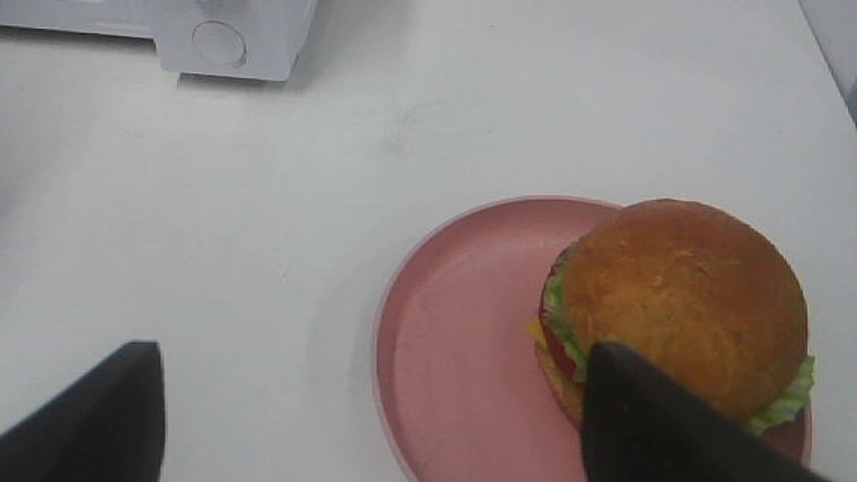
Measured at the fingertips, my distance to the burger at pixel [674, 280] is 22.8cm.
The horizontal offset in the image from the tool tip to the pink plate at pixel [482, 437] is 5.5cm to the right.
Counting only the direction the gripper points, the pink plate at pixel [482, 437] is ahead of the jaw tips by 19.4cm.
